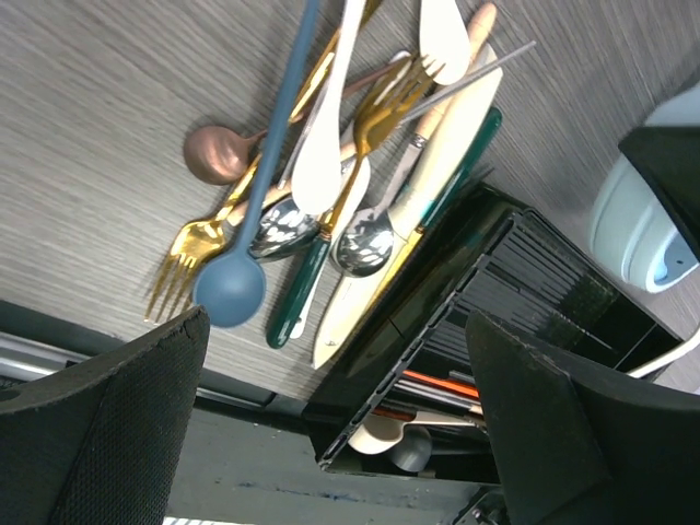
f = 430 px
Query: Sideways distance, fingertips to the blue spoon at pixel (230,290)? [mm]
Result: Close to 63 millimeters left.
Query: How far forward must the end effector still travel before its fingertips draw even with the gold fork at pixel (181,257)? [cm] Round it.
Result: About 7 centimeters along the axis.
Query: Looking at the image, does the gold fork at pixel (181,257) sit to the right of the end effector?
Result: No.
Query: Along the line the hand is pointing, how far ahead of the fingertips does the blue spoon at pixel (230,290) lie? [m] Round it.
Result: 0.06 meters ahead.
